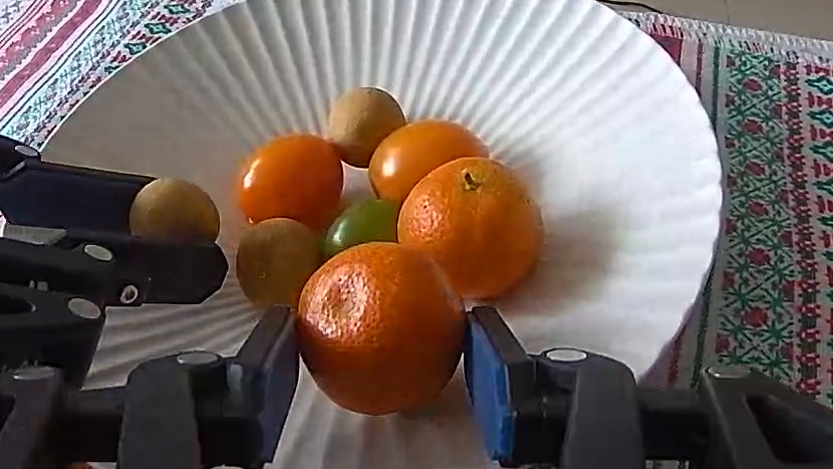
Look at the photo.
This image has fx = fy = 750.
**Question:** Give your best guess for how wide the small orange fruit near (376, 313) is.
**Answer:** 3 cm

**Question:** Find which of the small orange fruit near (376, 313) and the brown round fruit near (171, 210) lies farther from the camera.
**Answer:** the brown round fruit

**Question:** Tell me the distance between the camera and the white ribbed bowl.
**Answer:** 23 cm

